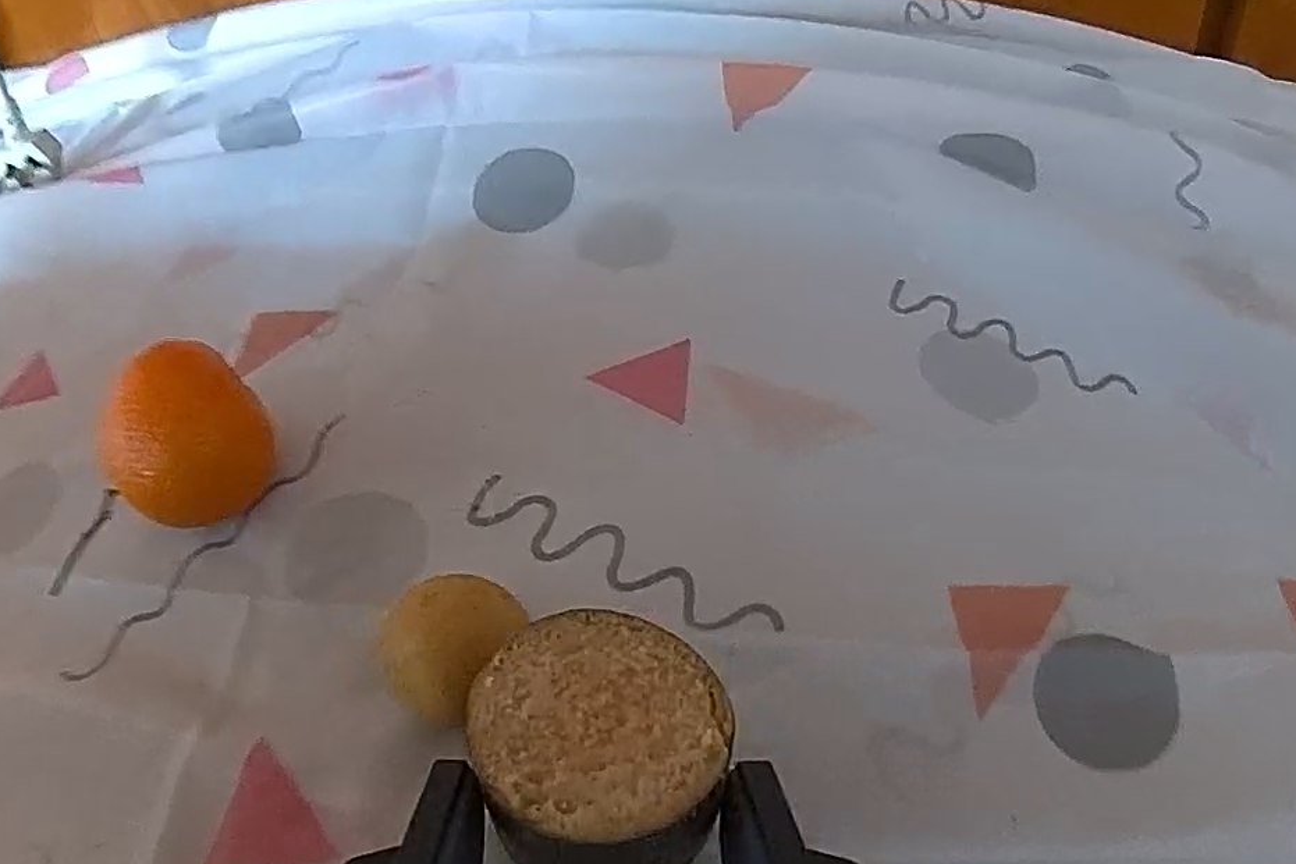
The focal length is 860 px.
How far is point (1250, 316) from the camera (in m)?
0.178
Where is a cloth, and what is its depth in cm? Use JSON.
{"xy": [1163, 498], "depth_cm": 15.9}
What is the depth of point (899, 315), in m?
0.198
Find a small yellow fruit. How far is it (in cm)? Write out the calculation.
Pixel: (444, 625)
Endpoints: (401, 702), (483, 578)
Size in pixels = √((483 − 401)² + (702 − 578)²) = 149 px
Real size ≈ 2.4 cm
Depth = focal length × real size ÷ size in pixels = 860 × 2.4 ÷ 149 = 13.9 cm
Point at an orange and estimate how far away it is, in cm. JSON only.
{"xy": [188, 443], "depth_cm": 15.4}
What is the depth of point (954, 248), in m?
0.206
